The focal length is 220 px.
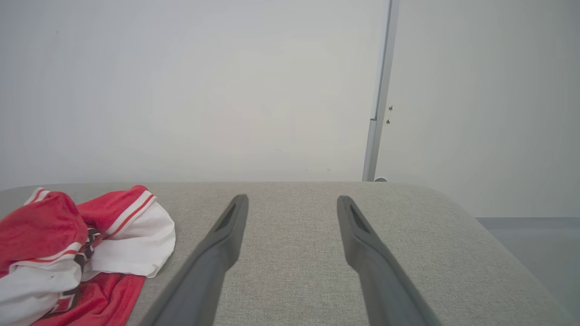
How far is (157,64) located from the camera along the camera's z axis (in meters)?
0.553

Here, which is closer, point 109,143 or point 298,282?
point 298,282

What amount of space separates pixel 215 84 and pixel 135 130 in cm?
26.8

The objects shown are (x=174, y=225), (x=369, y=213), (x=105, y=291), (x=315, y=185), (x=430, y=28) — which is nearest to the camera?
(x=105, y=291)

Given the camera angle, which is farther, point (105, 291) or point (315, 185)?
point (315, 185)

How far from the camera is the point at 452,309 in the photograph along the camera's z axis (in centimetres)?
22.7

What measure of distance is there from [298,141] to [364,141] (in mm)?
187

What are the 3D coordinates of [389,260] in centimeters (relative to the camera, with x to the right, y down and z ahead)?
(3.0, 2.9, 6.6)

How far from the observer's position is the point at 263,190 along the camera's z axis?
449 millimetres

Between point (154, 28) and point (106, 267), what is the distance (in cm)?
53.2

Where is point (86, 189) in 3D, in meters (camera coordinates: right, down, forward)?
(-0.458, 0.062, 0.493)

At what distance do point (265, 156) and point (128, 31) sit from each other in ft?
1.488

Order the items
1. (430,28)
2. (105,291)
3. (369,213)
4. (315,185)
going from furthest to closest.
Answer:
(430,28) → (315,185) → (369,213) → (105,291)

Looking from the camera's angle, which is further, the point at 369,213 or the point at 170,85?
the point at 170,85

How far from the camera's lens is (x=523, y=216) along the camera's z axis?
78.9cm

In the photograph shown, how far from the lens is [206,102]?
0.592 m

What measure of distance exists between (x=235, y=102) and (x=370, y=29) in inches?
15.06

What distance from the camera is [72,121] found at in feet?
1.993

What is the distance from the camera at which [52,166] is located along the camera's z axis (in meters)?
0.666

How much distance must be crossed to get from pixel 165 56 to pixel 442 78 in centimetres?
73.2

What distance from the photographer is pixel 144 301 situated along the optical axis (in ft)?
0.774

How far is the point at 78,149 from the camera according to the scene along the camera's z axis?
64.1 centimetres

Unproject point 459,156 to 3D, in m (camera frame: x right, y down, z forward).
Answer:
(0.533, -0.017, 0.697)
